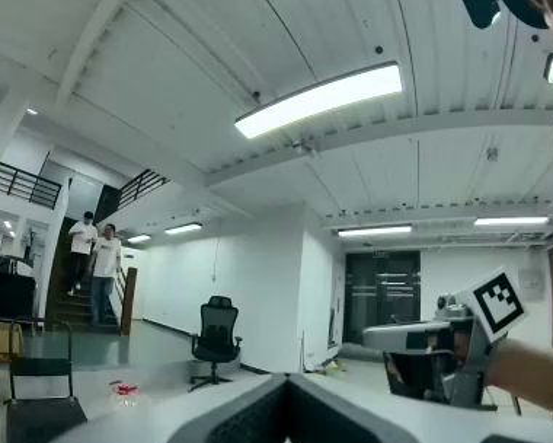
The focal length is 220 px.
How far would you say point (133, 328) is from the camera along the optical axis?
3.97 metres

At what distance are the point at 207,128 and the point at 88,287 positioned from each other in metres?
4.12

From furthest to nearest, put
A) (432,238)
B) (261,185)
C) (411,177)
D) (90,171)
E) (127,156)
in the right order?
(90,171), (432,238), (261,185), (411,177), (127,156)

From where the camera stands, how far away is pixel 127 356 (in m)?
2.22

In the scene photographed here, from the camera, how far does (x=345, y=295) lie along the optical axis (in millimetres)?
5164

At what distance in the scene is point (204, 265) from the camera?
4475 millimetres

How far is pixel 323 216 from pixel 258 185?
58.43 inches

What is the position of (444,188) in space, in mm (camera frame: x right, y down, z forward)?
(2342, -551, 2693)

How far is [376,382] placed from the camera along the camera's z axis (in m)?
2.62

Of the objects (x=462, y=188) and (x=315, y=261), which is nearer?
(x=462, y=188)

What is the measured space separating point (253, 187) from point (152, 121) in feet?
5.46

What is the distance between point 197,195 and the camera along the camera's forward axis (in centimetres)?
333.0

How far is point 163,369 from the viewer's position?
212.9cm

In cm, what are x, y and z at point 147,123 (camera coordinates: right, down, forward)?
(-137.3, -110.2, 219.4)

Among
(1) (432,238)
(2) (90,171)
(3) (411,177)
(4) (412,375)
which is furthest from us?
(2) (90,171)

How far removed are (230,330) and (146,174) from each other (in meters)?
4.37

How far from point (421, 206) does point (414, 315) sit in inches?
103.03

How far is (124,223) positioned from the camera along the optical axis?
16.208ft

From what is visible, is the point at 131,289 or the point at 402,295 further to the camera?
the point at 402,295

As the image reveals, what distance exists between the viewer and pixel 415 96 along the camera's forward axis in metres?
1.60

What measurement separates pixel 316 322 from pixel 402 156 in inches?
113.45

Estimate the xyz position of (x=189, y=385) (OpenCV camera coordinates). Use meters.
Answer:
(-1.126, 2.001, 2.192)
